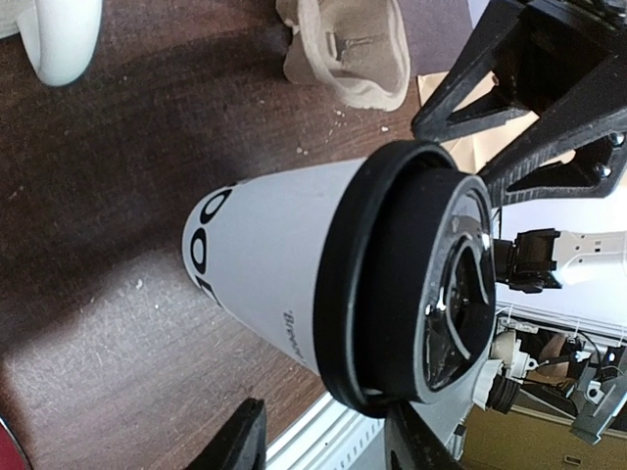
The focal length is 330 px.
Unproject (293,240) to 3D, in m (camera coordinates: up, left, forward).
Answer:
(0.001, 0.008, 0.088)

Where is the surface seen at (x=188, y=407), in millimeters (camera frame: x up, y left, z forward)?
(-91, 75, 159)

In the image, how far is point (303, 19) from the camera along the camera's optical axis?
12.9 cm

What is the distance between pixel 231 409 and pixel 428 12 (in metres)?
0.45

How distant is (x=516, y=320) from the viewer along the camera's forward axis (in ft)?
2.20

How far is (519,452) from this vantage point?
6.172 ft

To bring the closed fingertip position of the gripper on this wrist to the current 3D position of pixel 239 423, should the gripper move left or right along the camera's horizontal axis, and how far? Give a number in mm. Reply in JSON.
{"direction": "left", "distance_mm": 23}

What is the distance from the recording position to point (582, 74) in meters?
0.09

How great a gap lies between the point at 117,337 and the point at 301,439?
17.5 cm

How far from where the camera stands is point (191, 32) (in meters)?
0.13

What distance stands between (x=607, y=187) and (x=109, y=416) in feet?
0.84

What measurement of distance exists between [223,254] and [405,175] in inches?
2.61

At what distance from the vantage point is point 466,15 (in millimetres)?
421

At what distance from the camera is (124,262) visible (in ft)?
0.42

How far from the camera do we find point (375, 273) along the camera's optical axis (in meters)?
0.08

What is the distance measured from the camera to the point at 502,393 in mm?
670

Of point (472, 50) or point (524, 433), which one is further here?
point (524, 433)

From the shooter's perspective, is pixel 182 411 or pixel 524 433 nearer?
pixel 182 411

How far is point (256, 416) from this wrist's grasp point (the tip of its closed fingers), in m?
0.02

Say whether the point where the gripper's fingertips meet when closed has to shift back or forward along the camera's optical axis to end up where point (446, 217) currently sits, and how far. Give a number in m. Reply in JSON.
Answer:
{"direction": "back", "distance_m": 0.018}

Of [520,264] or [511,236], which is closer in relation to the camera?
[520,264]

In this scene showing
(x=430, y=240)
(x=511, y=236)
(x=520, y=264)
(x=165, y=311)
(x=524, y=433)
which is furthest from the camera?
(x=524, y=433)

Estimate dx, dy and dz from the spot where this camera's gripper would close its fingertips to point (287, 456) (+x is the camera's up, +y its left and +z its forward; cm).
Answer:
(-11.6, 2.9, 13.2)

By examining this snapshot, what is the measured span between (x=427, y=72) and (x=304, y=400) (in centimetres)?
34.7

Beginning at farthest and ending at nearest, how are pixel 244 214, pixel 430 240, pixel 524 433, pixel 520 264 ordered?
pixel 524 433
pixel 520 264
pixel 244 214
pixel 430 240

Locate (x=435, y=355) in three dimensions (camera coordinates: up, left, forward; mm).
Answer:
(-32, -32, 87)

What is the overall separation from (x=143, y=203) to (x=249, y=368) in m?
0.12
